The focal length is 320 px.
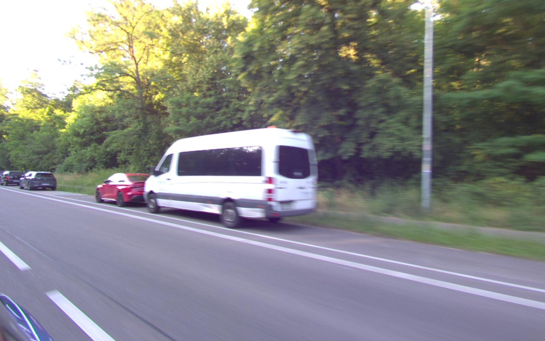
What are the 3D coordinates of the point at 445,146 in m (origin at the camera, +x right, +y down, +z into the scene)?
(6.65, -0.88, 12.12)

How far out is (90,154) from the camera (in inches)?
1536

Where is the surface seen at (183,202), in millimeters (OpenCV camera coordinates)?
(-2791, 987, 10145)

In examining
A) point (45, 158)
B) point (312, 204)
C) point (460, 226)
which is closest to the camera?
point (312, 204)

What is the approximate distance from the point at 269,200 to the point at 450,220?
6.28m

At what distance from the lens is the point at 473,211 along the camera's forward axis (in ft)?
32.2

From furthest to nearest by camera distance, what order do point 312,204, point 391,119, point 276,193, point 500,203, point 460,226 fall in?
1. point 391,119
2. point 500,203
3. point 460,226
4. point 312,204
5. point 276,193

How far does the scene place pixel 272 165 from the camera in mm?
7704

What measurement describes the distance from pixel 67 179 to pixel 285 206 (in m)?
38.9

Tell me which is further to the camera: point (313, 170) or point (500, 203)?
point (500, 203)

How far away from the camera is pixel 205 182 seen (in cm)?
936

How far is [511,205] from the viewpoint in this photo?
9.98 metres

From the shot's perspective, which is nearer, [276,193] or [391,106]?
[276,193]

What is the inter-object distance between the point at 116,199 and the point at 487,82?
1521 centimetres

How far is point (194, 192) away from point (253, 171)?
2.70 m

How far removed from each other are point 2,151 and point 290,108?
80.3 metres

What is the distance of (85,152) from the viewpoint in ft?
127

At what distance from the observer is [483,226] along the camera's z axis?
9.44m

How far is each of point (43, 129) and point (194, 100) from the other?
42701mm

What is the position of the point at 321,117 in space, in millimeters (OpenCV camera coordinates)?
(1985, -2077, 12877)

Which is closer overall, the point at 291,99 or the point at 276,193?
the point at 276,193

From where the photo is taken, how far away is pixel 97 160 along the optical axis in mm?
37755

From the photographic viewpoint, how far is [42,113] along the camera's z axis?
6059 centimetres
